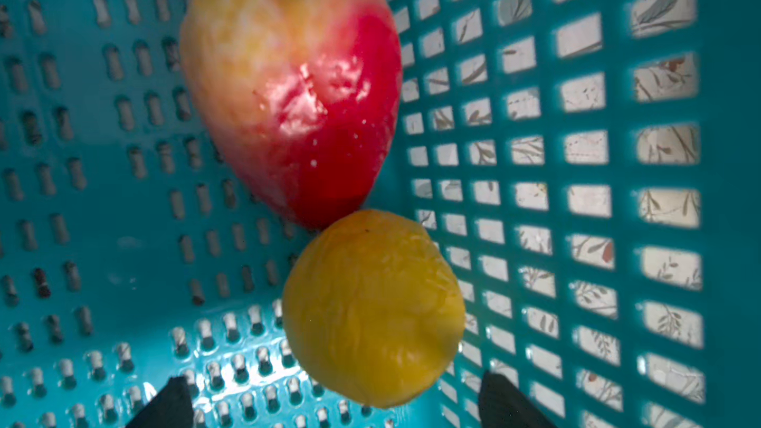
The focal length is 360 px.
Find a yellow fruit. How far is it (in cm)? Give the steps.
Position in the image: (372, 294)
Endpoints: (297, 359), (447, 264)
Size in the image = √((447 - 297)² + (359 - 264)²) = 178 px
True size ≈ 5.0 cm
Distance = focal length × true size / size in the image = 360 × 5.0 / 178 = 10.1 cm
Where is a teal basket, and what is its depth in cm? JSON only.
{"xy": [59, 262], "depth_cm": 11.6}
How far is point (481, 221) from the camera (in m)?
0.11
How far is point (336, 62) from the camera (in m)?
0.08
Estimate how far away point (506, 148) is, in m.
0.09
